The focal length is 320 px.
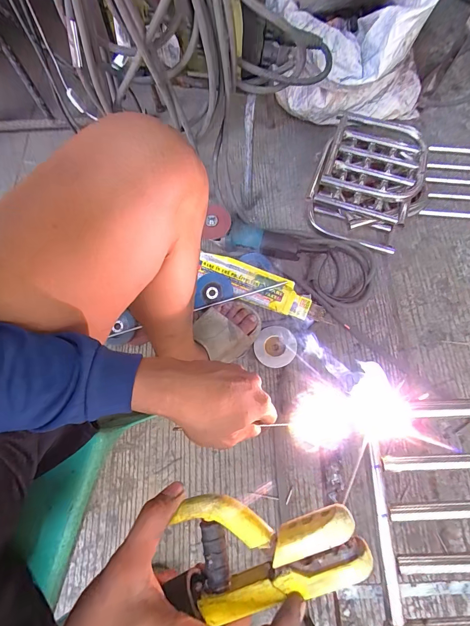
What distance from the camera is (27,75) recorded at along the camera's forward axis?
0.84 m

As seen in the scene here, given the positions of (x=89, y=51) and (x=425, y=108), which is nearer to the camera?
(x=89, y=51)

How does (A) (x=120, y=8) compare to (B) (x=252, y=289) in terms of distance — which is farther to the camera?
(B) (x=252, y=289)

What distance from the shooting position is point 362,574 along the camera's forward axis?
0.21 meters

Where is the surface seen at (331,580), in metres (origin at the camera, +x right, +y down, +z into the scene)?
(0.064, 0.176, 0.210)

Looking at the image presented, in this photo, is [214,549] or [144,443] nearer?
[214,549]

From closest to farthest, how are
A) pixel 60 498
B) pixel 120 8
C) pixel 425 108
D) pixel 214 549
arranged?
pixel 214 549
pixel 60 498
pixel 120 8
pixel 425 108

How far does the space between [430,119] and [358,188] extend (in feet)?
1.47

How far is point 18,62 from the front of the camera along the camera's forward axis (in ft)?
2.67

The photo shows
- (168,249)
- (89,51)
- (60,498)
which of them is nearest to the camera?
(168,249)

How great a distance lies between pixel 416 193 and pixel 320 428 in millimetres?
611

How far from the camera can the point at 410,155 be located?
81.4cm

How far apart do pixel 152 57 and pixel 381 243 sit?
646 millimetres

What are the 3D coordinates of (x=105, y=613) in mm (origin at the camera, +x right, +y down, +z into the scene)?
(-84, 197, 208)

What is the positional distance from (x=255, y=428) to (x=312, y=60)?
34.83 inches

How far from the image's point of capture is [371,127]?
879 millimetres

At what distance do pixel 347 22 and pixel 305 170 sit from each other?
0.35 metres

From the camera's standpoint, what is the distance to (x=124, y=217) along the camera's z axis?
0.28 m

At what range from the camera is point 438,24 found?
1.09 metres

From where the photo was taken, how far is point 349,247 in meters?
0.80

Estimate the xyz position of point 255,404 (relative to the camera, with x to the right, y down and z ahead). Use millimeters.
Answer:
(19, 86, 298)

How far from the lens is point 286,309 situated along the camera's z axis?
759mm

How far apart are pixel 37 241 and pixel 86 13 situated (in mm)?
614
